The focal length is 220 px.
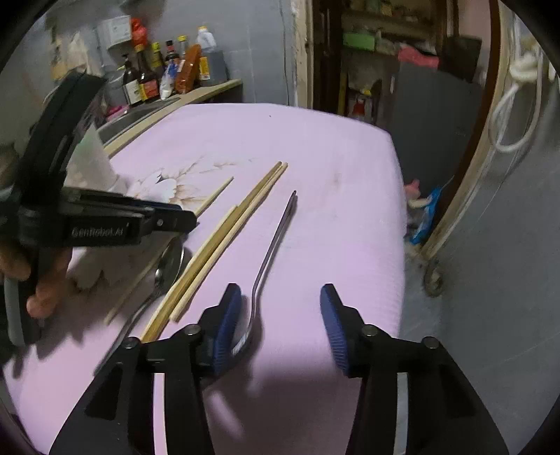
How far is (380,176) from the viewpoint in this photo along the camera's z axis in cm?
22.0

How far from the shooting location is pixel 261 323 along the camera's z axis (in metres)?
0.126

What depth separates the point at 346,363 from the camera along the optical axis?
0.064 meters

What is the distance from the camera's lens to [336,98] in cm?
136.0

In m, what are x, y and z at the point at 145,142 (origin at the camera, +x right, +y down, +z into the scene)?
(-0.251, -0.172, 0.326)

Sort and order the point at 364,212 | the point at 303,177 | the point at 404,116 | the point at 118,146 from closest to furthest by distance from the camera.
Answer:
1. the point at 364,212
2. the point at 303,177
3. the point at 118,146
4. the point at 404,116

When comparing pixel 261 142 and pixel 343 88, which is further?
pixel 343 88

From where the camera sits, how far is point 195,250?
170 mm

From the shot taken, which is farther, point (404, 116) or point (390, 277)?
point (404, 116)

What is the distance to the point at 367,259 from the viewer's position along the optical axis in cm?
15.0

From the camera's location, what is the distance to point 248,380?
4.06 inches

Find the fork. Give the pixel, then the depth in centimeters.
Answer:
(271,247), 16.2 centimeters

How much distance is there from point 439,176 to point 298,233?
1.215 metres

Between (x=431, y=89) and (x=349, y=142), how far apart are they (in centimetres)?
89.1

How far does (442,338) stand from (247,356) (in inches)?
39.10

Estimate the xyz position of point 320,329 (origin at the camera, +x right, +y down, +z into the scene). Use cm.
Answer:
(2.6, 5.8, 12.1)

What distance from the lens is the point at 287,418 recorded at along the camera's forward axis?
0.283ft

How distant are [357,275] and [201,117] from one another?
15.37 inches

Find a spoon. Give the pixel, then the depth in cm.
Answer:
(168, 264), 14.9 cm
